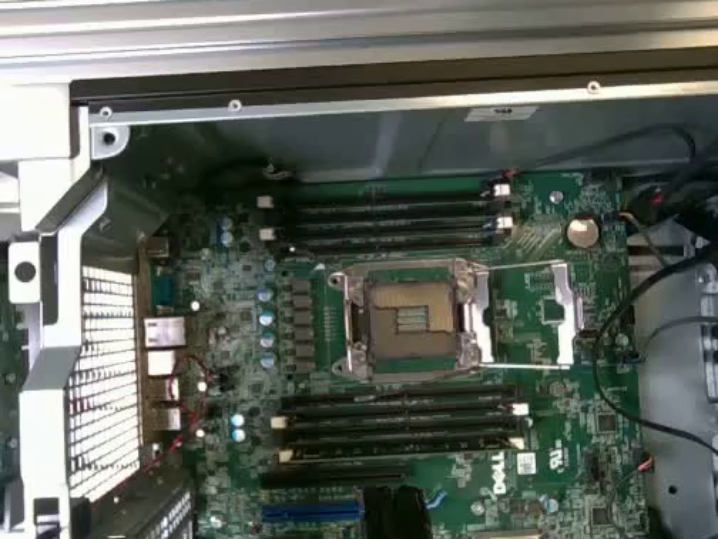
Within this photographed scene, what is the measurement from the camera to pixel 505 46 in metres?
0.40

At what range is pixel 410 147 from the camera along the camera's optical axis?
301 mm

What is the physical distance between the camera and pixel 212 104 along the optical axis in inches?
8.45

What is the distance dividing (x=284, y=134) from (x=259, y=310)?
0.13 meters

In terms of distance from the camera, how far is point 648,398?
14.60 inches

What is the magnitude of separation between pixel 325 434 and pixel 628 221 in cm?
23.6

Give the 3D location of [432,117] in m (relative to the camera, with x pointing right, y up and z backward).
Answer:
(0.033, 0.068, -0.257)

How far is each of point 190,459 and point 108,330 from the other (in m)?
0.11

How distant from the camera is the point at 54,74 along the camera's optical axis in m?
0.39

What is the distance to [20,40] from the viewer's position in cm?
39.0

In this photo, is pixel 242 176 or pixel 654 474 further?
pixel 654 474

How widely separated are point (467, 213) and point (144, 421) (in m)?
0.23

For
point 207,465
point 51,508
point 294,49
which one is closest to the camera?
point 51,508

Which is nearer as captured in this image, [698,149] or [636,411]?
[698,149]

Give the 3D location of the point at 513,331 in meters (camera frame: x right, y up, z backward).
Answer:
(0.099, -0.040, -0.360)

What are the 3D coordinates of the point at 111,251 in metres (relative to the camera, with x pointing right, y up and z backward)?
(-0.127, 0.009, -0.283)

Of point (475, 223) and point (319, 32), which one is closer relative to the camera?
point (475, 223)

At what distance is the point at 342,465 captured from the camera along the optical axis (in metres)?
0.35

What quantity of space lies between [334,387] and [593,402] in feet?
0.54

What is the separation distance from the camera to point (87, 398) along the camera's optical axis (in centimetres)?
25.4

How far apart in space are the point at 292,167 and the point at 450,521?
0.24 meters

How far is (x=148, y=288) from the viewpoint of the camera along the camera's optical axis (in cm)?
34.1

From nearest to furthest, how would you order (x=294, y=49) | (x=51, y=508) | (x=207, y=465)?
(x=51, y=508)
(x=207, y=465)
(x=294, y=49)
